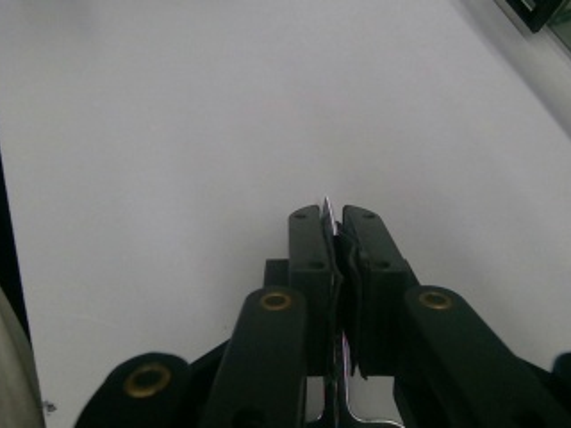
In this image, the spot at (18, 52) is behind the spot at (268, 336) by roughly 8 cm.
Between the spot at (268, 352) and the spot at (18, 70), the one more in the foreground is the spot at (268, 352).
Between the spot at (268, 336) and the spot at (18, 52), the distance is 15 cm.
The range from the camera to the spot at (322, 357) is 8 cm.
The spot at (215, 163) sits 13 cm from the camera.
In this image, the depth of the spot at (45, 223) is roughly 12 cm.
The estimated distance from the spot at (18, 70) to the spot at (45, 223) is 6 cm.
